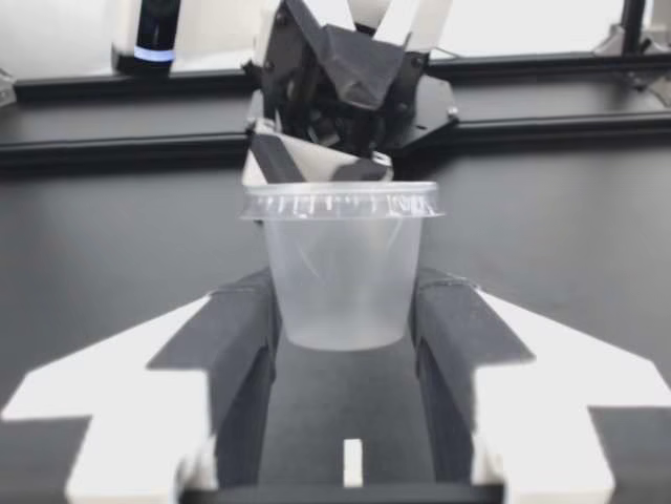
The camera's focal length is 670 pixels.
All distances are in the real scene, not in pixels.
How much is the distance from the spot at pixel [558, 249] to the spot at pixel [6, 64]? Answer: 735 millimeters.
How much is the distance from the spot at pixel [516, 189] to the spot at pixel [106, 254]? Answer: 326 millimeters.
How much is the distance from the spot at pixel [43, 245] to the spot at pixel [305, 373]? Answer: 262 millimeters.
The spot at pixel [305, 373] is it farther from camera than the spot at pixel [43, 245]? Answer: No.
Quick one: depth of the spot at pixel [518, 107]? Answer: 673 millimeters.
